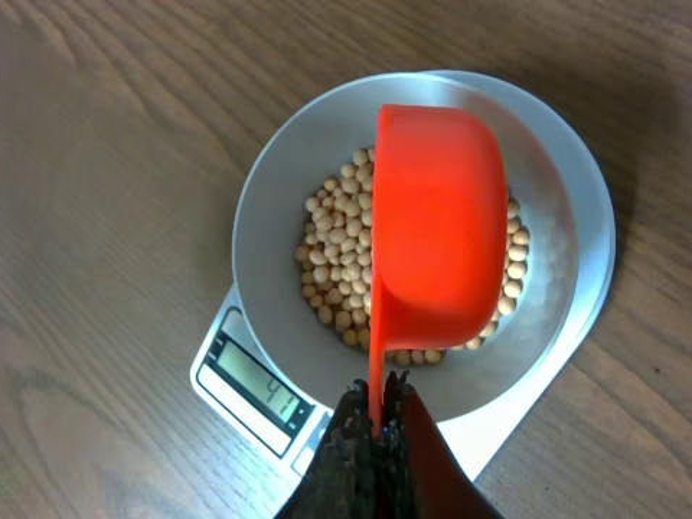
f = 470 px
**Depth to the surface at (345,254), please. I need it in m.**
0.194 metres

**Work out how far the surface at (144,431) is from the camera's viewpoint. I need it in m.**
0.300 metres

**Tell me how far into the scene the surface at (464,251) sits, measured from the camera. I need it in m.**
0.089 metres

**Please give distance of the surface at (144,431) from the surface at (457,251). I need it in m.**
0.280 metres

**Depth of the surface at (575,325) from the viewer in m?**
0.178 metres

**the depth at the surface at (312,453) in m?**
0.241 metres

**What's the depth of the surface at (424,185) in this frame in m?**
0.090 metres

